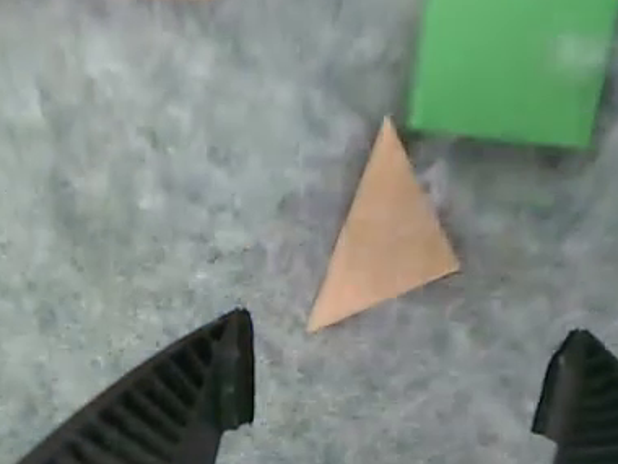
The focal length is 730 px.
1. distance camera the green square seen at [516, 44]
138 millimetres
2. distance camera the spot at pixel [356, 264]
157 millimetres
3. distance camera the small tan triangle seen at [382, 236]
153 millimetres
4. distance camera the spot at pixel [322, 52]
145 millimetres
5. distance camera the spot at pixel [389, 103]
149 millimetres
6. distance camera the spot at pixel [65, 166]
151 millimetres
